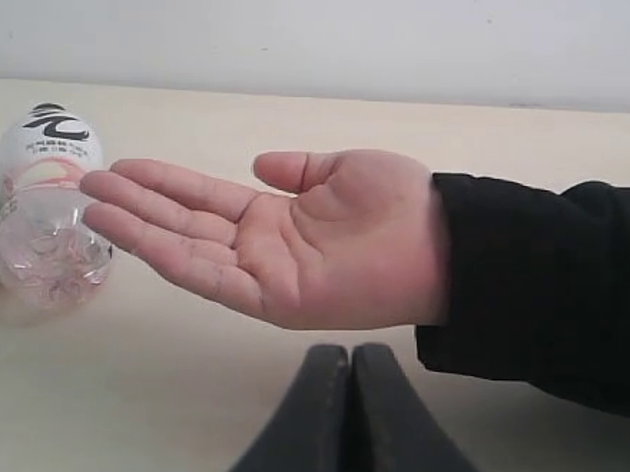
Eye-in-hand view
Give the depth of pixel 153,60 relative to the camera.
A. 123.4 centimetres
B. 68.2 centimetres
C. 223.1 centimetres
B
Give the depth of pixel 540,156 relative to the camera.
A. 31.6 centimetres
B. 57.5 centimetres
B
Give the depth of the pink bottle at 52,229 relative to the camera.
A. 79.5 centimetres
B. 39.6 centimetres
B
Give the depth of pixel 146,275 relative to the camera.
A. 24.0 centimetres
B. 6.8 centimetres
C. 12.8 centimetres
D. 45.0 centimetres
D
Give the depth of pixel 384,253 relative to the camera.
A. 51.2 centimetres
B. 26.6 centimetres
B
